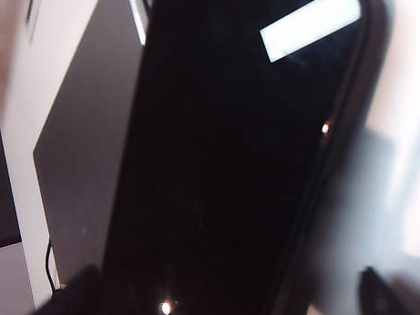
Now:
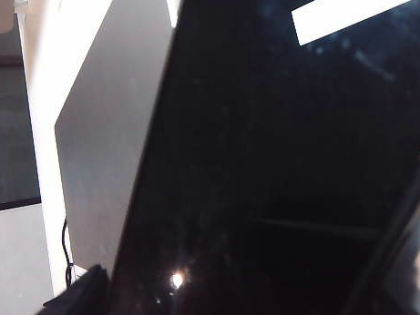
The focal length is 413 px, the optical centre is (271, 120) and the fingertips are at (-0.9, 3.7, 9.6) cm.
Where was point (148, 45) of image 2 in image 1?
[122, 63]
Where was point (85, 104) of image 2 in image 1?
[63, 125]
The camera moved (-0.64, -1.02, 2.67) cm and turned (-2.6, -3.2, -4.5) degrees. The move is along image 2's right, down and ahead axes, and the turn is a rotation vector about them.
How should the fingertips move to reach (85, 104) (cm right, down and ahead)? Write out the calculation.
In image 1: (63, 125)
Lens distortion: small
Corrected for the turn = (63, 125) rotated by (2.6, 3.2, 4.5) degrees = (92, 91)
Disparity in y = 91 - 104 = -13 px
Pixels from centre = 91 - 120 = -29 px
Depth = (focal length * move down - pixels from centre * move ahead) / disparity = (413 * (-1.02) - (-29) * 2.67) / (-13) = (-421.26 - (-77.43)) / (-13) = -343.83 / (-13) = 26.4 cm
Right of the camera = (x - centre x) * depth / focal length = (85 - 271) * 26.4 / 413 = -11.9 cm
Down from the camera = (y - centre y) * depth / focal length = (104 - 120) * 26.4 / 413 = -1.0 cm
Offset = (right, down, depth) - fingertips = (-11.9, -1.0, 26.4) - (-0.9, 3.7, 9.6) = (-11.0, -4.7, 16.8) cm
Between the fingers? no
